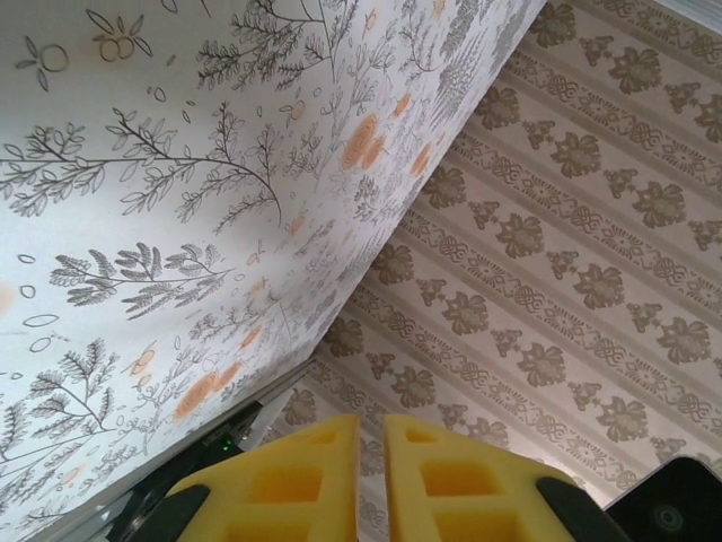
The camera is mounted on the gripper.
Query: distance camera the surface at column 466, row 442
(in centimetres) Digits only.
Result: 7.6
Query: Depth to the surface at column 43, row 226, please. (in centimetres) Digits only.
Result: 11.1
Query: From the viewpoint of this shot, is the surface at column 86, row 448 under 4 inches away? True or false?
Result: false
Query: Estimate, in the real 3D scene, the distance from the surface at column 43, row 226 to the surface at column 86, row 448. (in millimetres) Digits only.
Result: 142
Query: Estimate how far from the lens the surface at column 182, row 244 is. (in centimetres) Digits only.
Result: 17.3
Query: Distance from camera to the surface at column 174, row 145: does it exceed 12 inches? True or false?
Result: false
